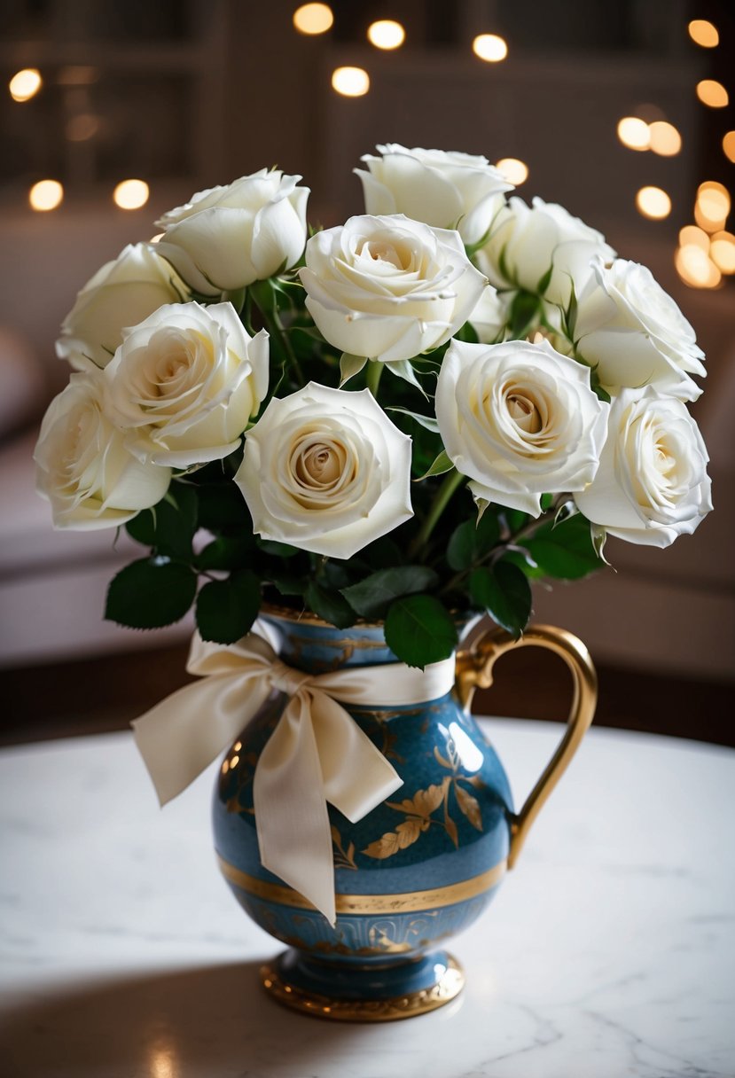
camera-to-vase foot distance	1048 millimeters
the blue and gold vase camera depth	994 millimeters
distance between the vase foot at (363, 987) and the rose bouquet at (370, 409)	341 millimeters
